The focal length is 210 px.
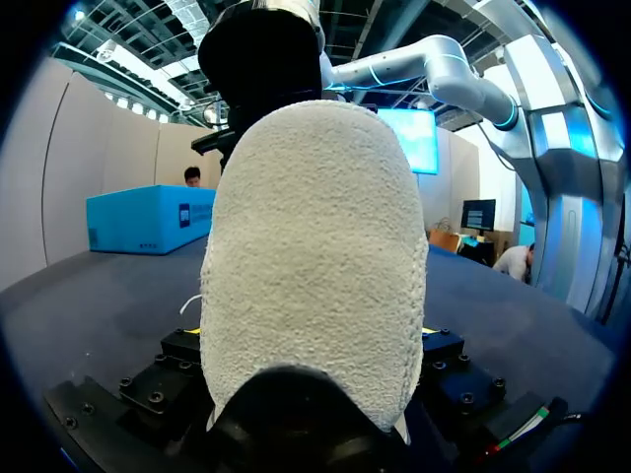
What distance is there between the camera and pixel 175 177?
2.04 m

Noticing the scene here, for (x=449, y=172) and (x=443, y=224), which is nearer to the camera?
(x=443, y=224)

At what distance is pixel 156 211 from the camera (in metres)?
0.32

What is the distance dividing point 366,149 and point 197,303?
0.21 m

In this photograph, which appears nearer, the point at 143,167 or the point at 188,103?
the point at 143,167

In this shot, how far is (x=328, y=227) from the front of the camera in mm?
47

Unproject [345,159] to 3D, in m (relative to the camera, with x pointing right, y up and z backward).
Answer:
(0.008, 0.021, -0.050)

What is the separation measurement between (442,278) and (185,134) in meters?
2.81

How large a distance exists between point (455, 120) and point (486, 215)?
2.78 metres

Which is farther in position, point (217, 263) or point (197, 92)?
point (197, 92)

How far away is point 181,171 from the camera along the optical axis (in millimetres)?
2076

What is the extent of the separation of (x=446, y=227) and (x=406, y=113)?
115.3 centimetres

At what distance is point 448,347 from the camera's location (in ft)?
0.20

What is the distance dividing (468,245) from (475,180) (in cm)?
116.8

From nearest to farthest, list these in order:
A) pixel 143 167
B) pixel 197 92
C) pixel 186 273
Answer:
pixel 186 273
pixel 143 167
pixel 197 92

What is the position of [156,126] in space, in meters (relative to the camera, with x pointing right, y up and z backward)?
(-1.801, 1.313, -1.598)

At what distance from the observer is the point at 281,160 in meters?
0.05

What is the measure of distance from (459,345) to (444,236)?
1.84m

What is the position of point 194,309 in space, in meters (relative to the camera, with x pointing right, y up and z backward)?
(-0.116, -0.067, -0.172)

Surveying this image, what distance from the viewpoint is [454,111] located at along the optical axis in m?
3.01

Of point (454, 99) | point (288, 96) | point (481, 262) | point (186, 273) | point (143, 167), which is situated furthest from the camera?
point (481, 262)

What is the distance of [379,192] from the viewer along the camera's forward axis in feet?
0.17

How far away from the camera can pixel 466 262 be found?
346 mm
